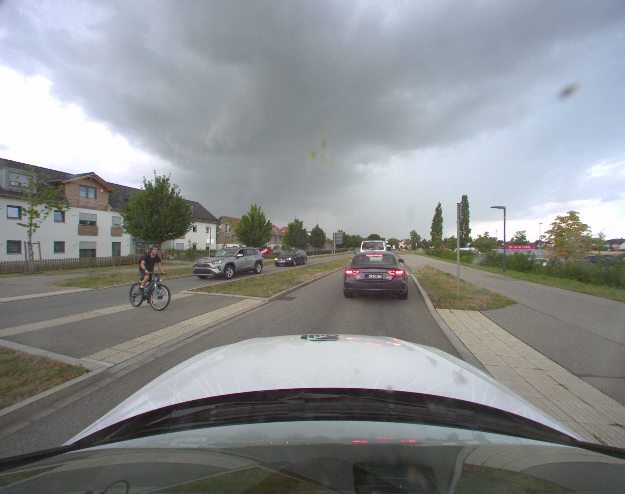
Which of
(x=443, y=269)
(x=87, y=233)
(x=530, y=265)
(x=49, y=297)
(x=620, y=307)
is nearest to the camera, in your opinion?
(x=620, y=307)

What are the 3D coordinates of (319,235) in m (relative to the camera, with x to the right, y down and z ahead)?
(0.59, -2.25, 50.02)

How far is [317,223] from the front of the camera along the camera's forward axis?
5133 cm

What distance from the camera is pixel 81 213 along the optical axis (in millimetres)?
23856

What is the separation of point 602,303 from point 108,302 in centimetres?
1371

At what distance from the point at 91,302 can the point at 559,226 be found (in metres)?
27.1

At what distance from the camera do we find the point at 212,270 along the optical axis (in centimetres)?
1124

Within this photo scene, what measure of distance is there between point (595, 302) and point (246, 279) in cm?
1175

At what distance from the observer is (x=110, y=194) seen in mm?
28137

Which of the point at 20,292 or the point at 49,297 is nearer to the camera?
the point at 49,297

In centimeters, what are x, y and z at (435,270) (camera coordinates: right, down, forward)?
(749, 157, 1474)

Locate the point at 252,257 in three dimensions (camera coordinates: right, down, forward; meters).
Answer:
(-3.79, 0.72, 13.84)

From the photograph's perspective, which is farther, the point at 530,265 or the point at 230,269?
the point at 530,265

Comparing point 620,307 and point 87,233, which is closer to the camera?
point 620,307

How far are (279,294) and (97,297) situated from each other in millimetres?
5954

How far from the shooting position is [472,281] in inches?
387

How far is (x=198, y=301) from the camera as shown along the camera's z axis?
21.8 feet

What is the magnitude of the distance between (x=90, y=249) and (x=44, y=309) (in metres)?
24.8

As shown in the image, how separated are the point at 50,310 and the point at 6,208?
2325 cm

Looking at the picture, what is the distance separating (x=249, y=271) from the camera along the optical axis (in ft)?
46.1

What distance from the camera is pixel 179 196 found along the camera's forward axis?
1664 centimetres

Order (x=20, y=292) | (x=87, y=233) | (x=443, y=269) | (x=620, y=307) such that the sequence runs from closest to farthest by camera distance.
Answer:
(x=620, y=307) → (x=20, y=292) → (x=443, y=269) → (x=87, y=233)

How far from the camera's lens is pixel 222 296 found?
7306 mm
